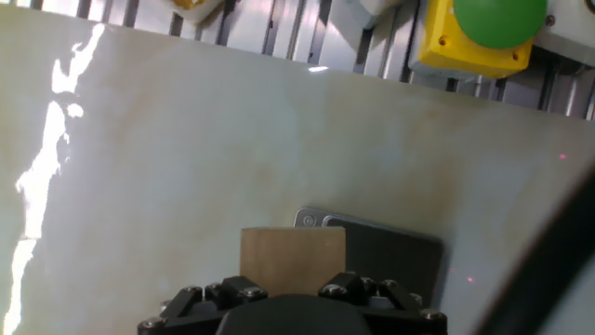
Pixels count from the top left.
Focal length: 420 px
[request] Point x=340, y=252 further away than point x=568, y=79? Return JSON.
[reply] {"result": false}
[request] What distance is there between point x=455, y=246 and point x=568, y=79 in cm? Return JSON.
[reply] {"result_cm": 17.4}
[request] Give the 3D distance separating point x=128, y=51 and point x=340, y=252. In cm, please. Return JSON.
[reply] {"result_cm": 27.9}
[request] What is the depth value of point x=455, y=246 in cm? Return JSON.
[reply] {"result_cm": 36.4}
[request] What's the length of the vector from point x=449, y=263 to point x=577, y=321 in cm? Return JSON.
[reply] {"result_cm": 12.3}
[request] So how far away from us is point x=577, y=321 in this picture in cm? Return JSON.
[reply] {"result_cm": 36.5}
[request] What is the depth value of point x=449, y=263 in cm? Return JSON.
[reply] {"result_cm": 36.5}
